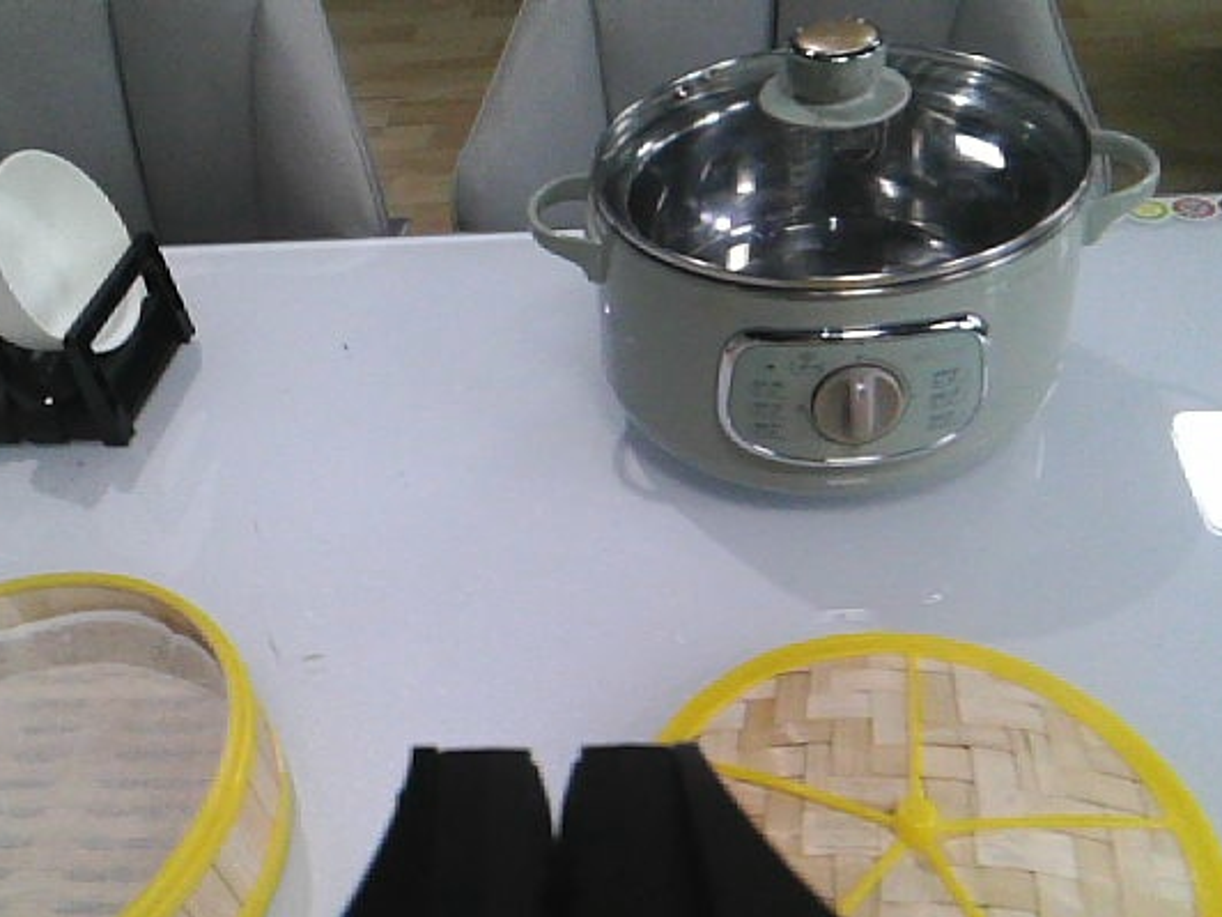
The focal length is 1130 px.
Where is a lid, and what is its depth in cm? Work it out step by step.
Pixel: (910, 132)
Opposite edges: (598, 155), (1089, 155)
Size in pixels = 1089 - 598 = 491 px
Actual size ≈ 23.5 cm
Depth = focal length * actual size / size in pixels = 1130 * 23.5 / 491 = 54.1 cm
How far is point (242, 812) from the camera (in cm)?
44.3
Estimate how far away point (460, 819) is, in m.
0.101
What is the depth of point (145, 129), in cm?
97.3
